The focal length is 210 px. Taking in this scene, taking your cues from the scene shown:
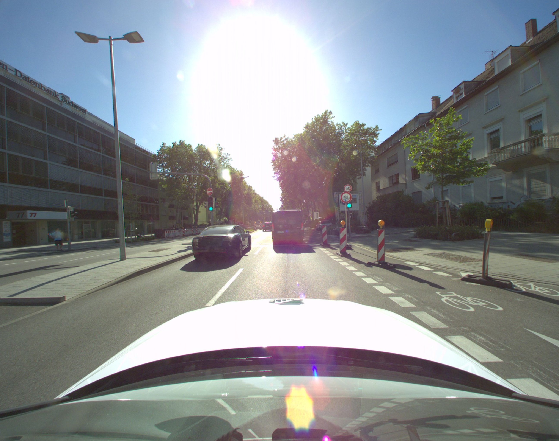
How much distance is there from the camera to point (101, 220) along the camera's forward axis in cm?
3205

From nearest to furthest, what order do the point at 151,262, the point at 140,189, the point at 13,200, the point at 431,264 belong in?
the point at 431,264, the point at 151,262, the point at 13,200, the point at 140,189

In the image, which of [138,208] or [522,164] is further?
[138,208]

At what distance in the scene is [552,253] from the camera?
7138 millimetres

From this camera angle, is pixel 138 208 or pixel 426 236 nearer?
pixel 426 236

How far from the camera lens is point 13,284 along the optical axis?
519 cm

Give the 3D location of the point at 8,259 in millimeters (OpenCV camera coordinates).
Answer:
(-16074, 2344, 12217)

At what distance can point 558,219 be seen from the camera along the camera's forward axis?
12.8 m

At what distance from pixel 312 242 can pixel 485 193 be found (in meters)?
15.7

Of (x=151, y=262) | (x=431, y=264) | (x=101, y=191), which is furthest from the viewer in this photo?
(x=101, y=191)

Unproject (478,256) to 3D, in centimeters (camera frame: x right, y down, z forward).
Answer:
(688, 130, 737)

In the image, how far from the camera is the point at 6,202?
2035cm

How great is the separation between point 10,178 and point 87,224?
999 cm

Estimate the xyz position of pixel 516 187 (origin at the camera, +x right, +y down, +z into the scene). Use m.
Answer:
(16.79, -2.29, 15.04)

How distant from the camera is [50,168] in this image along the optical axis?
24478 millimetres

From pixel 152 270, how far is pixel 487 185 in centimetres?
2384

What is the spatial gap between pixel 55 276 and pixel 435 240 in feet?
52.4

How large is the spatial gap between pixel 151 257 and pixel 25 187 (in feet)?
85.2

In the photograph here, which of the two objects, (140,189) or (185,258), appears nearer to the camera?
(185,258)

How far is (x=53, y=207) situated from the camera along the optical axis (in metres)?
24.5

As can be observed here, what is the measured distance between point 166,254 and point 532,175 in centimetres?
2297

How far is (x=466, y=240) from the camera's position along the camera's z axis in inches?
433

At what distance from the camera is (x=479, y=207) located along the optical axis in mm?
16480
